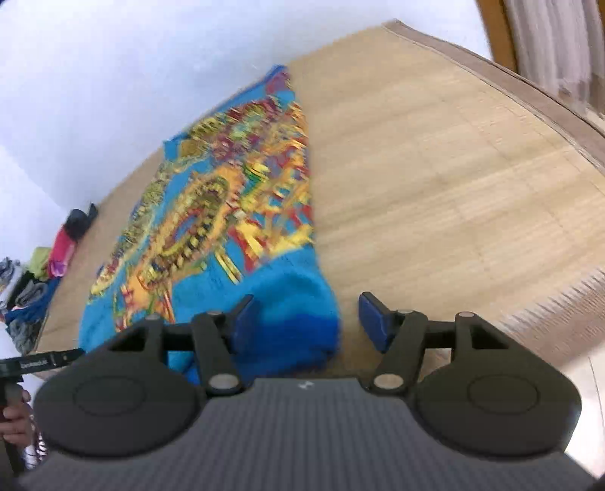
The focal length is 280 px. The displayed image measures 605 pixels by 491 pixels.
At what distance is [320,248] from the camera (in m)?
0.214

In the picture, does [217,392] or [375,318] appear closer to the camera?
[217,392]

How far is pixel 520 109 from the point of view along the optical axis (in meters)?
0.198

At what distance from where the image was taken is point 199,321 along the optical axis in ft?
0.312

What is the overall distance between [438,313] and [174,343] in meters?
0.127

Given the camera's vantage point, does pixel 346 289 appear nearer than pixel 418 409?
No

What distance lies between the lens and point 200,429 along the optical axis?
0.045m

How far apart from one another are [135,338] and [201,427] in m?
0.055

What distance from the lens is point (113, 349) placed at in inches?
2.83

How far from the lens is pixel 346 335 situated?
0.517 feet

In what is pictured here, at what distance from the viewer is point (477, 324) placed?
0.281 ft

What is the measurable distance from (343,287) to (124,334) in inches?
5.22

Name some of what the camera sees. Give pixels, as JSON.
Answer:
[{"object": "cloth", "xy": [212, 211]}]

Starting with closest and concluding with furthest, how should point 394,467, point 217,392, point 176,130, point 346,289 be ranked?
point 394,467 < point 217,392 < point 346,289 < point 176,130

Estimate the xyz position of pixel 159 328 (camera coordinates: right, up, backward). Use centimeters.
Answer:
(-5.1, -2.4, -8.5)

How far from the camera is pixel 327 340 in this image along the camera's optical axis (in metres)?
0.153

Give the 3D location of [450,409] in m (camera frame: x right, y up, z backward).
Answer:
(0.031, -0.032, -0.048)

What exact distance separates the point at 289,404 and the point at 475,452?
0.130ft
